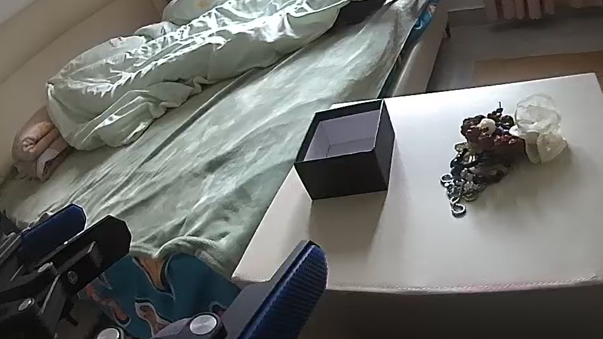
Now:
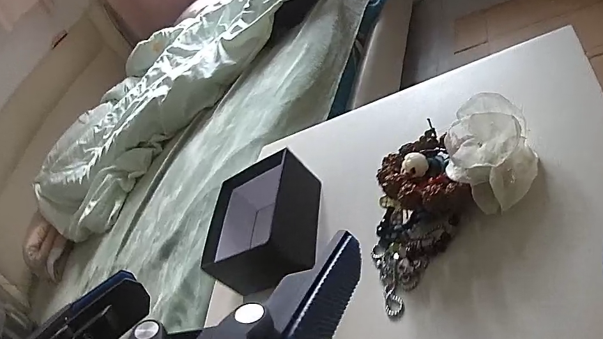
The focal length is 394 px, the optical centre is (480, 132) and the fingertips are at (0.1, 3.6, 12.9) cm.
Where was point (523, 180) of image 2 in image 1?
[555, 150]
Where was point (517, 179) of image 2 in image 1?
[551, 148]
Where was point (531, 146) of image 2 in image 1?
[561, 134]
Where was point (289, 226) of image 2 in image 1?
[381, 150]
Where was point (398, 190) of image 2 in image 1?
[479, 135]
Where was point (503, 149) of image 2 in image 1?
[547, 127]
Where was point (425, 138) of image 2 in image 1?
[494, 113]
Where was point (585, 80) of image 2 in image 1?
[601, 106]
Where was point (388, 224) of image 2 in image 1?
[459, 161]
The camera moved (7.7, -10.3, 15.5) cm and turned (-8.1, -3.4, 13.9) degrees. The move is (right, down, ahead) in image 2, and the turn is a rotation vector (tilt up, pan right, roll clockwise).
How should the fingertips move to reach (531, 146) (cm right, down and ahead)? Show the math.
Same point in image 1: (561, 134)
Lens distortion: small
Corrected for the turn = (561, 134) rotated by (8.1, 3.4, -13.9) degrees = (578, 55)
Disparity in y = 55 − 146 = -91 px
Pixels from centre = 55 − 132 = -77 px
Depth = (focal length × move down − pixels from centre × move ahead) / disparity = (394 × (-10.3) − (-77) × 15.5) / (-91) = (-4058.2 − (-1193.5)) / (-91) = -2864.7 / (-91) = 31.5 cm
Right of the camera = (x − centre x) × depth / focal length = (531 − 480) × 31.5 / 394 = 4.1 cm
Down from the camera = (y − centre y) × depth / focal length = (146 − 132) × 31.5 / 394 = 1.1 cm
Offset = (right, down, depth) − fingertips = (4.1, 1.1, 31.5) − (0.1, 3.6, 12.9) = (4.0, -2.5, 18.6) cm
Between the fingers? no
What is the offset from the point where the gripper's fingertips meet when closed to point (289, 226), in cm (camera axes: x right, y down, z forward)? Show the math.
Same point in image 1: (381, 150)
Lens distortion: too large to triangulate
Estimated depth ≈ 31.1 cm
Right of the camera ≈ -16.8 cm
Down from the camera ≈ 8.3 cm
Offset = (right, down, depth) − fingertips = (-16.8, 8.3, 31.1) − (0.1, 3.6, 12.9) = (-16.9, 4.7, 18.2) cm
Between the fingers? no
